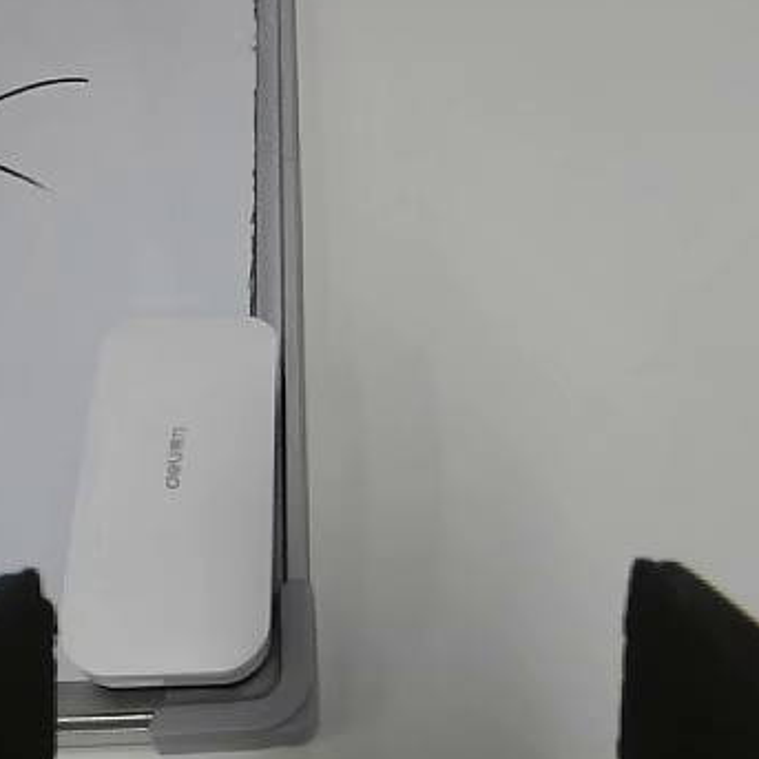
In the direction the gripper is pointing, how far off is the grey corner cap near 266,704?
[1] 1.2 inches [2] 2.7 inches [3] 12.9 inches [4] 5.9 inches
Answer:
4
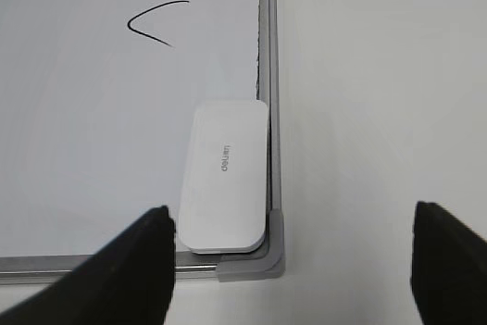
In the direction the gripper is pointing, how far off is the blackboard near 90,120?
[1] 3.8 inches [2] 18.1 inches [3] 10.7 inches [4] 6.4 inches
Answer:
3
